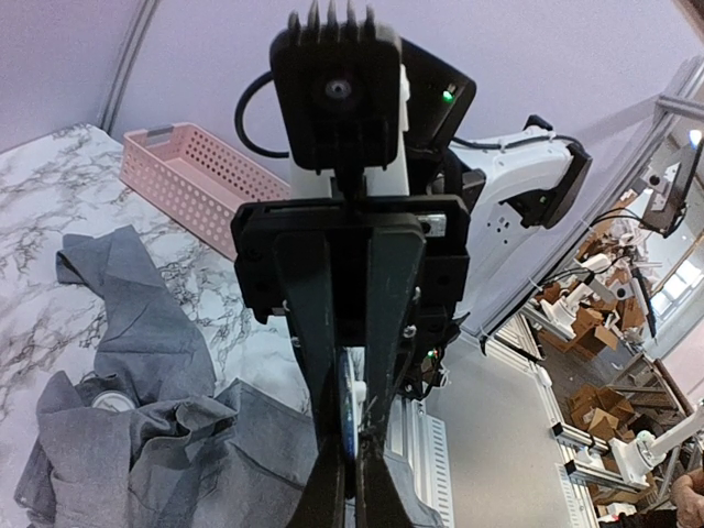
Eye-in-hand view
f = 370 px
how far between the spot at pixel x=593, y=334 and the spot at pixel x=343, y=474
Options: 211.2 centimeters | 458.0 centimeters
458.0 centimeters
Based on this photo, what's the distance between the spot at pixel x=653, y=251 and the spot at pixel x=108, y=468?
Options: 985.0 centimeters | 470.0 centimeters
470.0 centimeters
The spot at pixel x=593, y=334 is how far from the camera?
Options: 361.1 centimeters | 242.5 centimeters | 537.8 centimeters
361.1 centimeters
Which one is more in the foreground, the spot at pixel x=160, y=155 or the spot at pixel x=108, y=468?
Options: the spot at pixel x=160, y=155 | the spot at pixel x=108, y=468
the spot at pixel x=108, y=468
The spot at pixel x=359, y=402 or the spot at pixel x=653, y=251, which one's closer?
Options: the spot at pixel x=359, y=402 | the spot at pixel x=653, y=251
the spot at pixel x=359, y=402
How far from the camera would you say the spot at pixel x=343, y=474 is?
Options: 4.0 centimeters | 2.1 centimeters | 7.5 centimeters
7.5 centimeters
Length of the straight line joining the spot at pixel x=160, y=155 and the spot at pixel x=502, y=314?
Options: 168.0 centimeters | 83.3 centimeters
83.3 centimeters
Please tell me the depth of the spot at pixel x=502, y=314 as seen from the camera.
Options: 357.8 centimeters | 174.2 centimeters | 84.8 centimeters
84.8 centimeters
